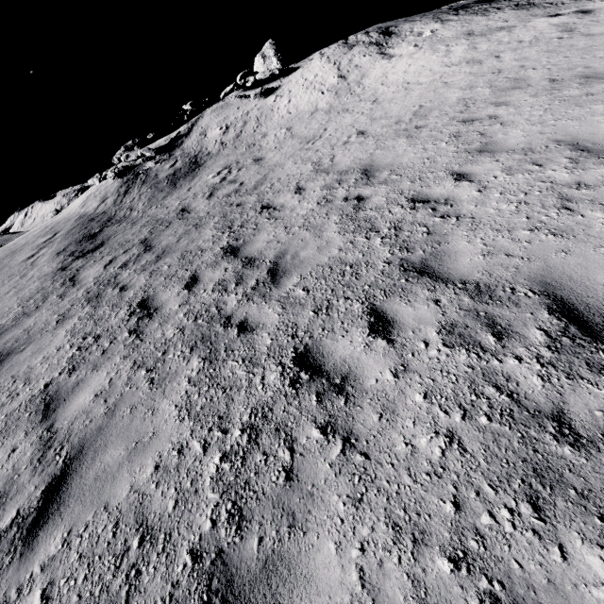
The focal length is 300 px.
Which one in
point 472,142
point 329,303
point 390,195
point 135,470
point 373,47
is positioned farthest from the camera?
point 373,47

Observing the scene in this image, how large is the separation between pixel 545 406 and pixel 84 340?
22.6 feet

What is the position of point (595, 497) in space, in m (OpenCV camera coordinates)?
(1.98, 1.32, 2.04)

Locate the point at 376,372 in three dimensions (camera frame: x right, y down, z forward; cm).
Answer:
(80, 76, 328)

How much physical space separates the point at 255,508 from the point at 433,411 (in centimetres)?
180

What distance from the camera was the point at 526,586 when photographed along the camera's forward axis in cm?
183

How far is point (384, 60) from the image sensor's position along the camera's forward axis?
16578mm

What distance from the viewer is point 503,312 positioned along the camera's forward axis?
3.37 metres

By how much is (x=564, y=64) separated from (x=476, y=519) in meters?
12.2

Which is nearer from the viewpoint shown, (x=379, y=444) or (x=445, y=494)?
(x=445, y=494)

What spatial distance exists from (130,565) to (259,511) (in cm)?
116

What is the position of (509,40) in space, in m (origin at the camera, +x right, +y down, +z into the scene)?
(8.24, -10.42, 12.02)

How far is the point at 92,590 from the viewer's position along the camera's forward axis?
248 centimetres

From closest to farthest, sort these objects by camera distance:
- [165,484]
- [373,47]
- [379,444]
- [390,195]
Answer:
[379,444]
[165,484]
[390,195]
[373,47]

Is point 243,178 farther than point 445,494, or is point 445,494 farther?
point 243,178

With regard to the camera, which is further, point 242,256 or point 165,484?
point 242,256

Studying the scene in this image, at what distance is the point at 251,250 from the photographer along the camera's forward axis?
6555 mm

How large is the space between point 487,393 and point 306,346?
1999 mm

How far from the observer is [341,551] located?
87.0 inches

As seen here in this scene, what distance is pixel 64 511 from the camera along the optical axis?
122 inches

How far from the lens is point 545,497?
211cm

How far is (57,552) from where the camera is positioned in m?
2.79

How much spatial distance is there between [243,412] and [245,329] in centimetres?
140
